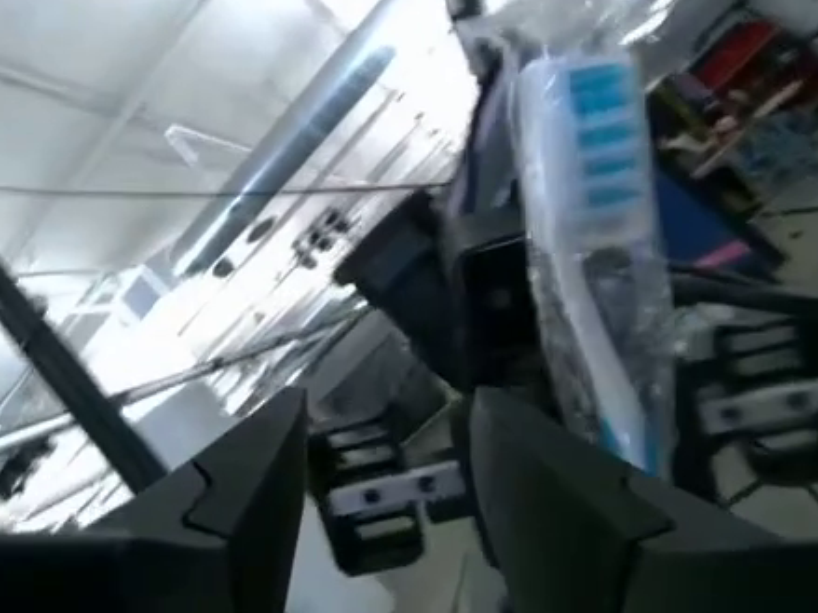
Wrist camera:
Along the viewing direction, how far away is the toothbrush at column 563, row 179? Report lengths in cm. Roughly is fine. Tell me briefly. Measured from the camera, the toothbrush at column 563, row 179 is 11 cm away.
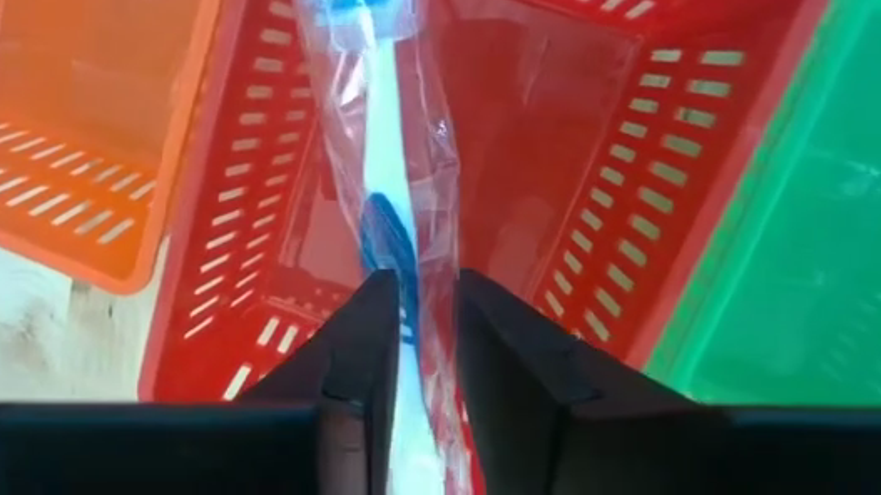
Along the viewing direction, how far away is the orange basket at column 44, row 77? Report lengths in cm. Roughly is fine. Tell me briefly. Measured from the camera, the orange basket at column 44, row 77 is 18 cm away.
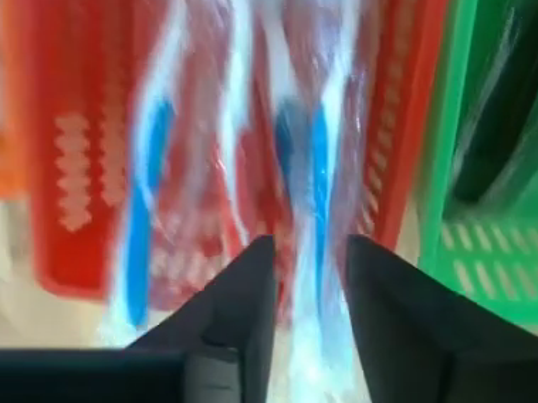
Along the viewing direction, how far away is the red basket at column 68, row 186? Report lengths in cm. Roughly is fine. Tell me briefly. Measured from the camera, the red basket at column 68, row 186 is 15 cm away.
